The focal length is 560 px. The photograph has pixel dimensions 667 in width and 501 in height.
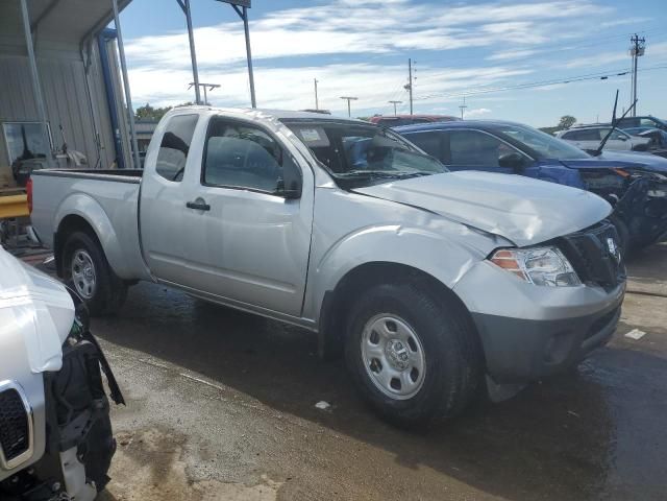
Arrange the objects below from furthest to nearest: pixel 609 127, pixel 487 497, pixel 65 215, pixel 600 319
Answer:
pixel 609 127, pixel 65 215, pixel 600 319, pixel 487 497

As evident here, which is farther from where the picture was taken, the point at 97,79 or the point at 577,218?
the point at 97,79

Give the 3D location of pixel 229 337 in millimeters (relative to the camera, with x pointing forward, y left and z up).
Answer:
(4828, 887, -744)

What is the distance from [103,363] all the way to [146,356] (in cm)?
220

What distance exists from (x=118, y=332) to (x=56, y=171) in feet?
5.90

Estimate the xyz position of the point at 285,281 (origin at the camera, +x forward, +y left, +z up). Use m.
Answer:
(3.67, 0.31, -0.20)

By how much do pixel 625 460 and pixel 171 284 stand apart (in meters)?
3.38

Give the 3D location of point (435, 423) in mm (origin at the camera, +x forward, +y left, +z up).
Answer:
(3080, -554, -941)

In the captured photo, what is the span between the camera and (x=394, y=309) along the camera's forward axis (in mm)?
3115

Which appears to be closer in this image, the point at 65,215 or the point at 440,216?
the point at 440,216

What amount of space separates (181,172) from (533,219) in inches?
104

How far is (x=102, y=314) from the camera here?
5348mm

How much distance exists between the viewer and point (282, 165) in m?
3.73

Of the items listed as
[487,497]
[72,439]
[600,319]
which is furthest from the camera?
[600,319]

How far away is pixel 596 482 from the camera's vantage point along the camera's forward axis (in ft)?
8.93

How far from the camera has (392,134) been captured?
15.3 feet

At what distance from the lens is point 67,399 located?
205 cm

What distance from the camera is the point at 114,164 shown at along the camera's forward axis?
673 inches

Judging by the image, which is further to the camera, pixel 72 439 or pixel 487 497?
pixel 487 497

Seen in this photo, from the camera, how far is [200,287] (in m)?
4.31

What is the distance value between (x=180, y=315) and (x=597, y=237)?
3.81m

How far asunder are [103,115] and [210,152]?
14385 millimetres

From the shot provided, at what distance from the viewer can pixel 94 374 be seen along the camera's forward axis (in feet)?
7.33
